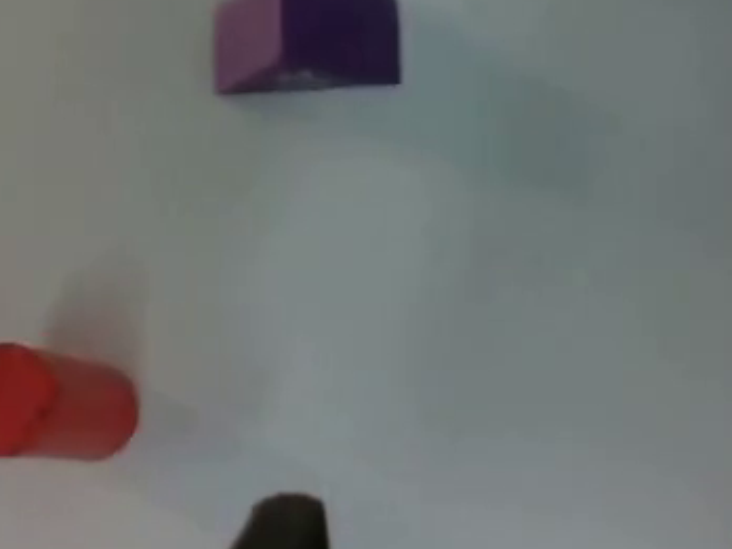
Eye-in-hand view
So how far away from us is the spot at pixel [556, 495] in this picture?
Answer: The z-distance from the camera to the spot at pixel [556, 495] is 358 mm.
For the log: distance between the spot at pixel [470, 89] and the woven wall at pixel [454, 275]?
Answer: I'd need a view that shows the woven wall, and this one doesn't.
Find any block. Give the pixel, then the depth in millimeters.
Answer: [308, 30], 367 mm
